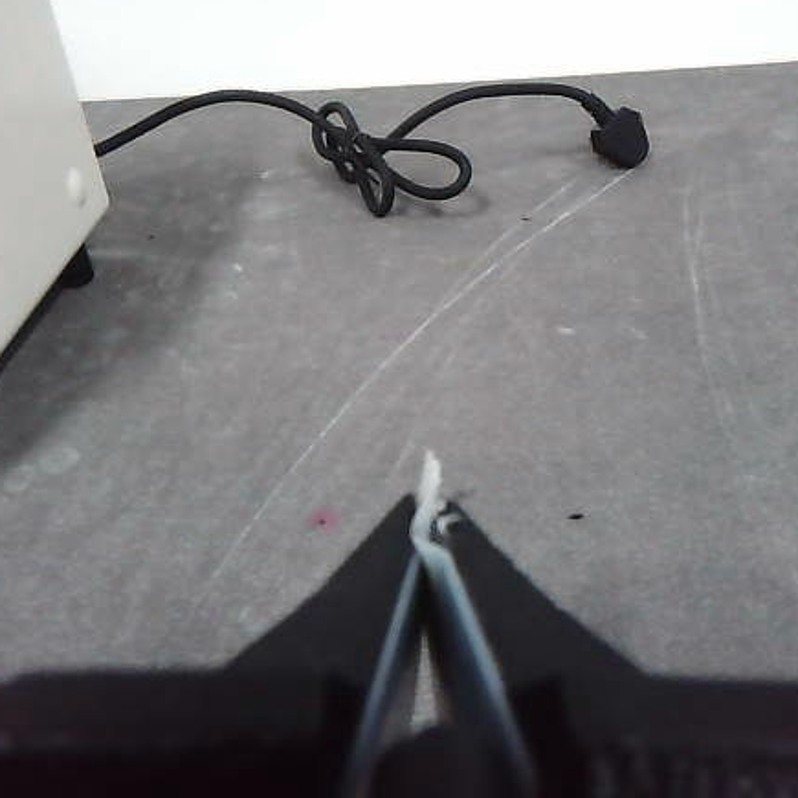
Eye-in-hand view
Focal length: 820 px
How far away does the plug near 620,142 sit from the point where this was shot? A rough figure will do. ~53 cm
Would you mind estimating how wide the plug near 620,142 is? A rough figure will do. ~4 cm
